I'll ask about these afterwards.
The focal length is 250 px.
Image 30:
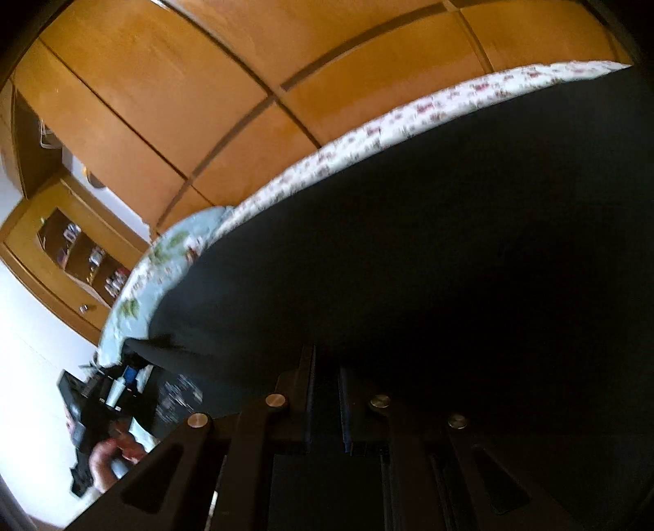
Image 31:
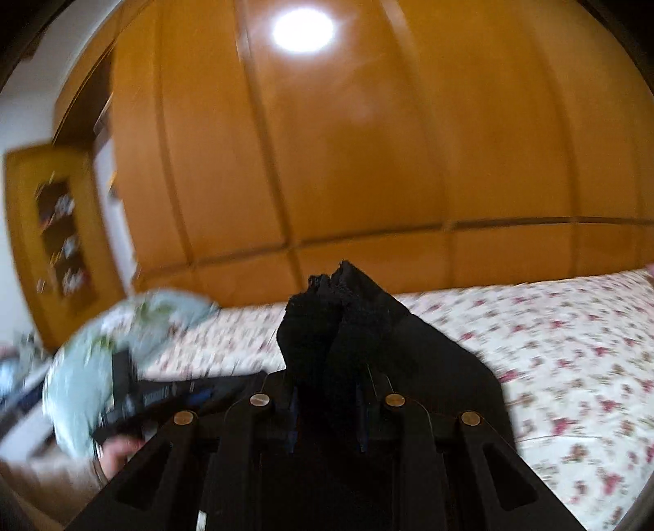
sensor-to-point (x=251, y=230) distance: 0.661 metres
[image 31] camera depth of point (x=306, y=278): 0.676 metres
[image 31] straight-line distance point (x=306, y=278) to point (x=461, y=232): 0.415 metres
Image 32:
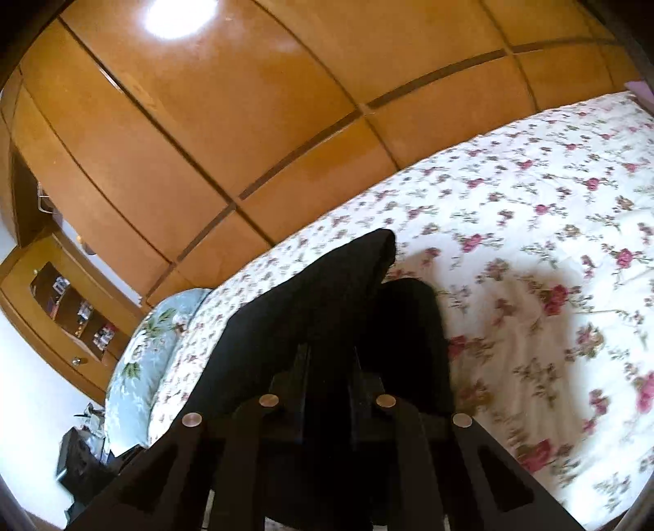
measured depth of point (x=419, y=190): 0.356 metres
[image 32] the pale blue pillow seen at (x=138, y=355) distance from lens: 0.586 metres
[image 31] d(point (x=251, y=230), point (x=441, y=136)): 0.540 metres
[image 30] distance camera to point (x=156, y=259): 0.542 metres
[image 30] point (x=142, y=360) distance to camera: 0.257 metres
